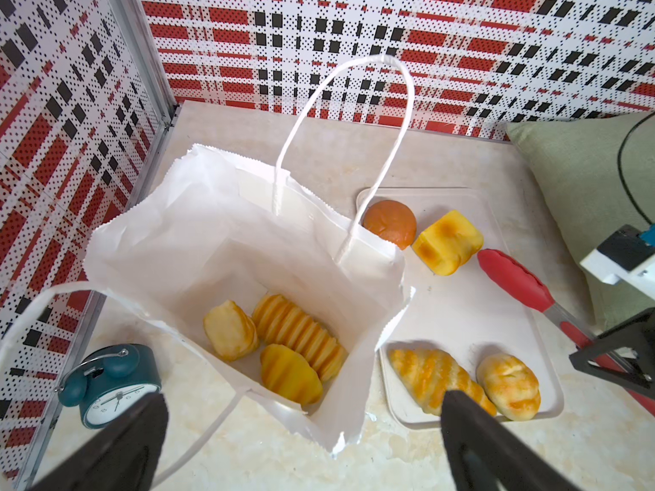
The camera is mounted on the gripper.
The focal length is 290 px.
In the direction the gripper is pointing, how far off is the ridged loaf at (300, 329)?
A) 250mm
B) 135mm
C) 858mm
D) 463mm
Answer:
A
